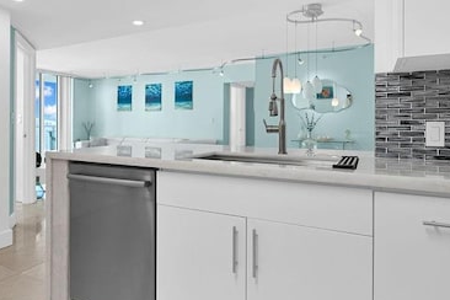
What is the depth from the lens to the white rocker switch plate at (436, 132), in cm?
167.5
